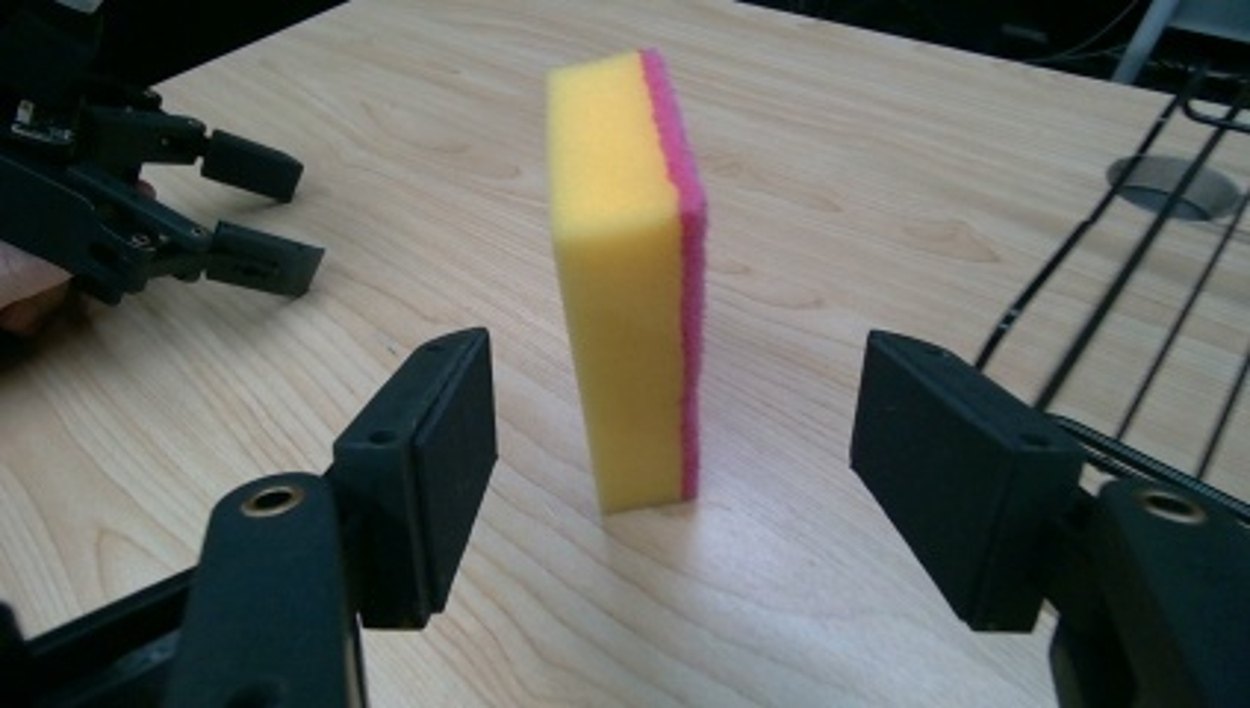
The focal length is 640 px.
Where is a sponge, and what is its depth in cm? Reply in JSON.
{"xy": [626, 190], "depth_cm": 12.0}
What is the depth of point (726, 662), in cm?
16.6
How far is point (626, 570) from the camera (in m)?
0.18
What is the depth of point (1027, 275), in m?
0.25
